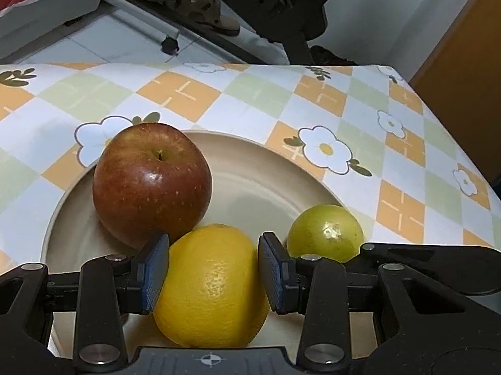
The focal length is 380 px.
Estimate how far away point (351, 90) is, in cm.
42.2
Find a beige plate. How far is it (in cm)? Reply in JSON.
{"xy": [260, 190], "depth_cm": 26.1}
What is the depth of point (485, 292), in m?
0.132
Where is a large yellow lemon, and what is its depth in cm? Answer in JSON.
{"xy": [212, 302], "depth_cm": 14.1}
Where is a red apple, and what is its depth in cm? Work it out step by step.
Position in the image: (152, 176)
Endpoints: (99, 217), (200, 152)
Size in pixels = √((200 − 99)² + (217 − 152)²) = 120 px
Actual size ≈ 6.2 cm
Depth = focal length × actual size / size in pixels = 380 × 6.2 / 120 = 19.6 cm
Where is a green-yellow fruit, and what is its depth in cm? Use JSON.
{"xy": [328, 231], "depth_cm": 21.1}
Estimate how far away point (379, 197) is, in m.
0.309
